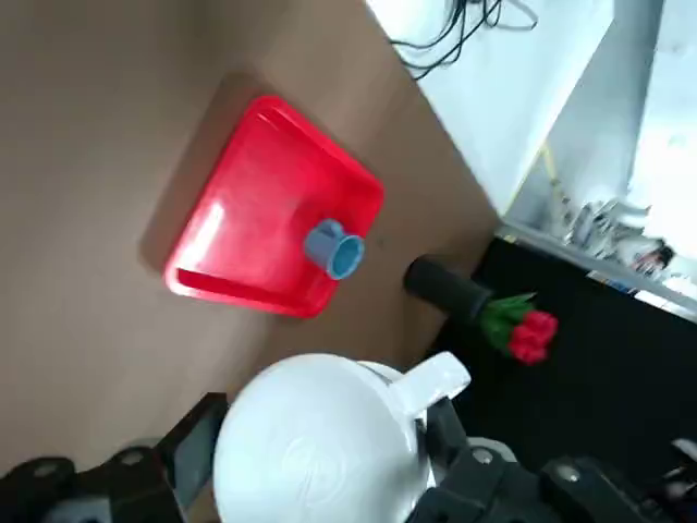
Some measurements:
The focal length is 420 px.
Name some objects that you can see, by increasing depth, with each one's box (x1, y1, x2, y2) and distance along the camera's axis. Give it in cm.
1. red tray: [164, 96, 383, 317]; 58.3 cm
2. blue cup: [304, 219, 365, 280]; 64.7 cm
3. red flower: [522, 311, 558, 344]; 84.3 cm
4. red flower: [509, 323, 548, 365]; 85.1 cm
5. black vase: [403, 256, 492, 324]; 93.4 cm

